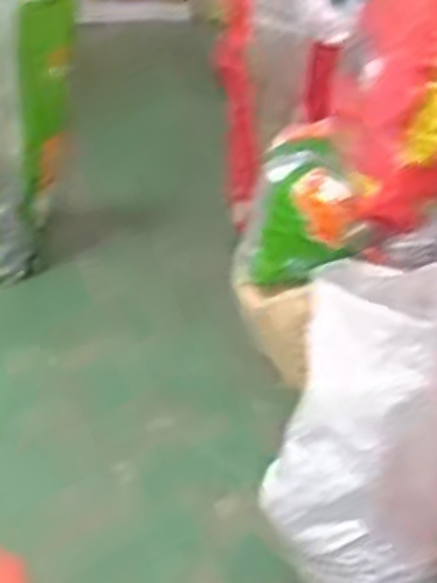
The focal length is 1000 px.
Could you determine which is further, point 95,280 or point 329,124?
point 95,280

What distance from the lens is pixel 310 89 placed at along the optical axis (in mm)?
2326

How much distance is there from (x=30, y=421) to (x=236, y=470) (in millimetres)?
408

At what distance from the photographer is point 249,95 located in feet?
7.93

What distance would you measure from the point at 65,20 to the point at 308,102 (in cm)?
60.6

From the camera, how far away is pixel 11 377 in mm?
1863

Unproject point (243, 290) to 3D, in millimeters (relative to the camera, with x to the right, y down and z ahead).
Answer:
(51, 0, 2115)

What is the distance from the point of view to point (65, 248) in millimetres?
2436

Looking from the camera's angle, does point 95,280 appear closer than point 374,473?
No

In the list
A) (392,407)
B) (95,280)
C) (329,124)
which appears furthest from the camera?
(95,280)

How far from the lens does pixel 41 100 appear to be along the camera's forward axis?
2123 mm

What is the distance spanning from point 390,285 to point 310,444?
0.897ft

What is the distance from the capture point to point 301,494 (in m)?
1.55

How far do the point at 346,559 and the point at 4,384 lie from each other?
71.6 cm

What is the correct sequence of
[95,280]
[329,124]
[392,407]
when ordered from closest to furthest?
[392,407] → [329,124] → [95,280]

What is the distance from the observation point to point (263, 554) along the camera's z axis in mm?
1800

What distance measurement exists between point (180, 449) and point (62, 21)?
886 mm

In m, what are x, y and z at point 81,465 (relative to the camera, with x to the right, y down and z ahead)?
(-0.257, 0.326, 1.839)

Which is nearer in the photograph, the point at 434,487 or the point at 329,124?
the point at 434,487

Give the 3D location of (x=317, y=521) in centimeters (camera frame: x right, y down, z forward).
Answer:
(15.3, 35.8, 155.0)

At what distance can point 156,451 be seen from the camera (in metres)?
1.90

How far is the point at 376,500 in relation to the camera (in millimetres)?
1506

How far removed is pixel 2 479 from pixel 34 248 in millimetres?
682
